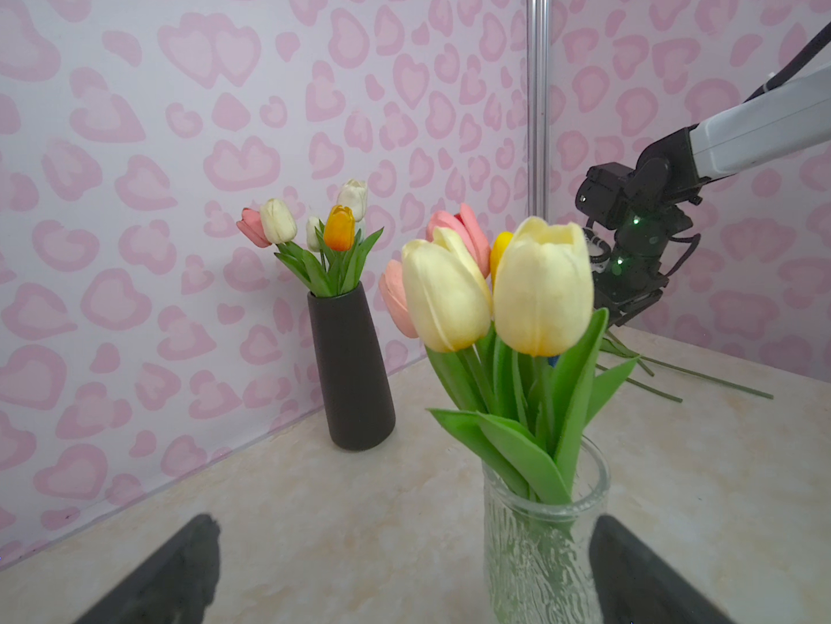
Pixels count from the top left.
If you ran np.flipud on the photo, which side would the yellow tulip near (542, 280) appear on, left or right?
right
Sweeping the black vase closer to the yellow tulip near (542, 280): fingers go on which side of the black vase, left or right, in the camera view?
left
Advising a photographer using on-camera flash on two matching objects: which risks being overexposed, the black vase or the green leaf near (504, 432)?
the green leaf
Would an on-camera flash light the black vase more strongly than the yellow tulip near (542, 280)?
no
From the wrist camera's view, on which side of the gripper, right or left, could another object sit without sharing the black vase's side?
right
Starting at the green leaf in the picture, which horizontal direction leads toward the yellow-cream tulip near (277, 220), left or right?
left
